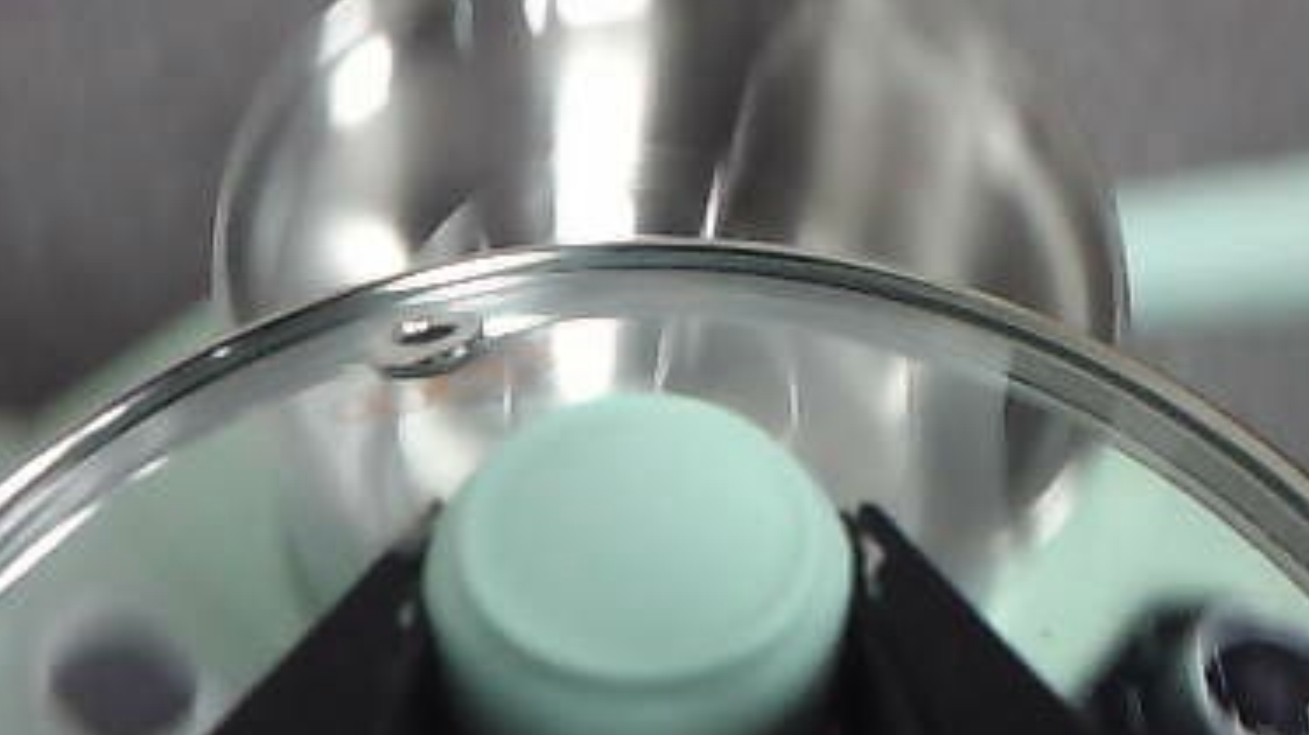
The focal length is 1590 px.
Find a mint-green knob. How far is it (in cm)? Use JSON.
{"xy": [635, 565], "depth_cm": 10.1}
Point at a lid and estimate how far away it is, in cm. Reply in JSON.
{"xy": [131, 582], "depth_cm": 16.3}
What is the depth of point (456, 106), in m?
0.304
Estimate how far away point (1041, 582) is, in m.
0.333
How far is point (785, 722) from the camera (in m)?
0.098
